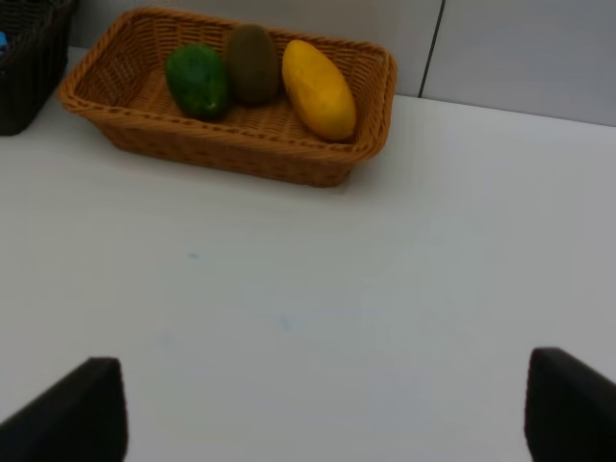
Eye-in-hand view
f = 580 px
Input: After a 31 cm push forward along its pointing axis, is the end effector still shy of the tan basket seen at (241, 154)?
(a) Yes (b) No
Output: (a) Yes
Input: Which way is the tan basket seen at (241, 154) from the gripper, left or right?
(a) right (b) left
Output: (b) left
